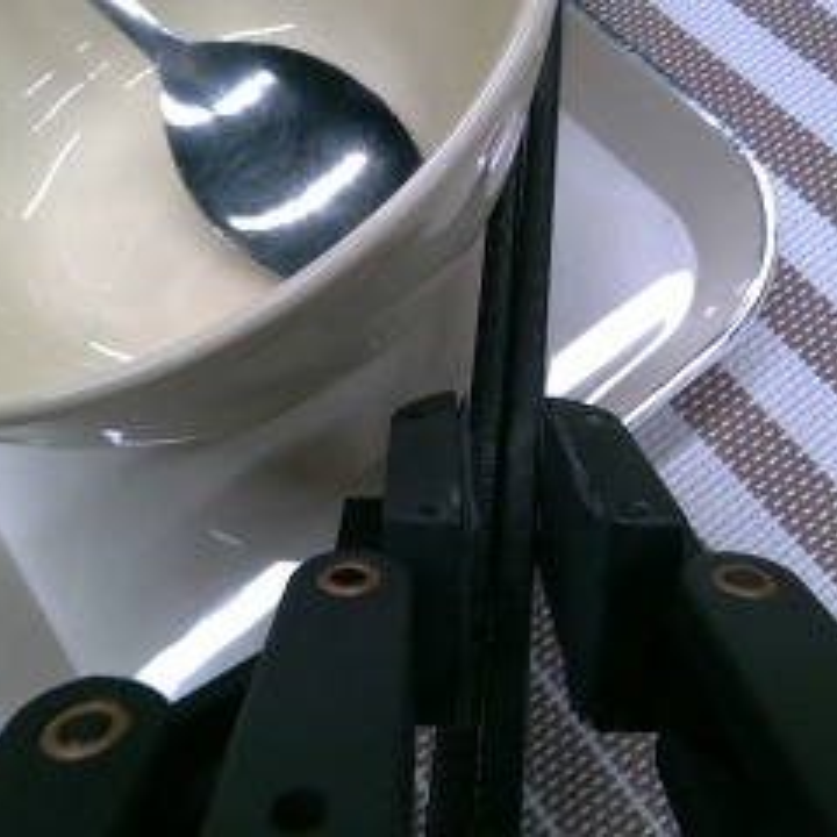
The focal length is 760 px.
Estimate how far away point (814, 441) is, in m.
0.126
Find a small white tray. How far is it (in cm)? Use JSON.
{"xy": [102, 559], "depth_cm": 13.7}
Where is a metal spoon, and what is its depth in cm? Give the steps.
Location: (294, 155)
Opposite edges: (177, 162), (290, 49)
Apparent size = √((290 − 177)² + (162 − 49)²) = 160 px
Physical size ≈ 2.6 cm
Distance from the camera = focal length × physical size ÷ apparent size = 760 × 2.6 ÷ 160 = 12.3 cm
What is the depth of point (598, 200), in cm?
14.2
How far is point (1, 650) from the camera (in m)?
0.135
